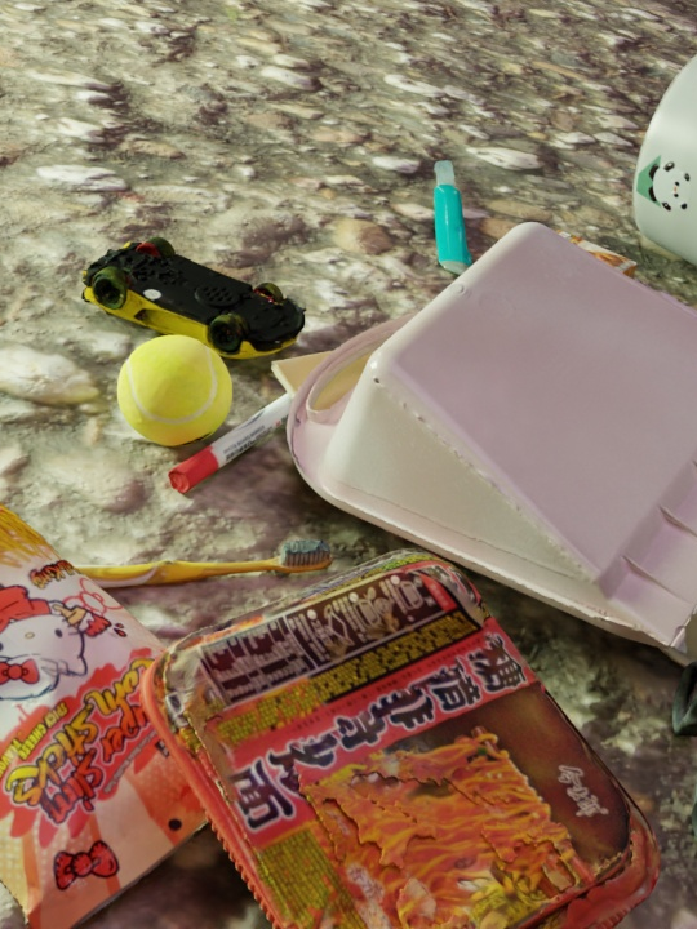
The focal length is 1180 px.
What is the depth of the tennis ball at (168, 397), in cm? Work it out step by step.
Edges: (116, 390), (233, 390)
True size across the line of sight ≈ 6.8 cm
Size in pixels = 233 − 116 = 117 px
Depth = focal length × true size ÷ size in pixels = 1180 × 6.8 ÷ 117 = 68.6 cm
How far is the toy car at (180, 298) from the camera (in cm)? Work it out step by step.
Edges: (91, 263), (295, 339)
True size across the line of sight ≈ 14.6 cm
Size in pixels = √((295 − 91)² + (339 − 263)²) = 218 px
Depth = focal length × true size ÷ size in pixels = 1180 × 14.6 ÷ 218 = 79.0 cm
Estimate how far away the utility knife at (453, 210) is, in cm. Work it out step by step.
Edges: (438, 161), (458, 275)
True size across the line of sight ≈ 10.1 cm
Size in pixels = √((458 − 438)² + (275 − 161)²) = 116 px
Depth = focal length × true size ÷ size in pixels = 1180 × 10.1 ÷ 116 = 102.7 cm
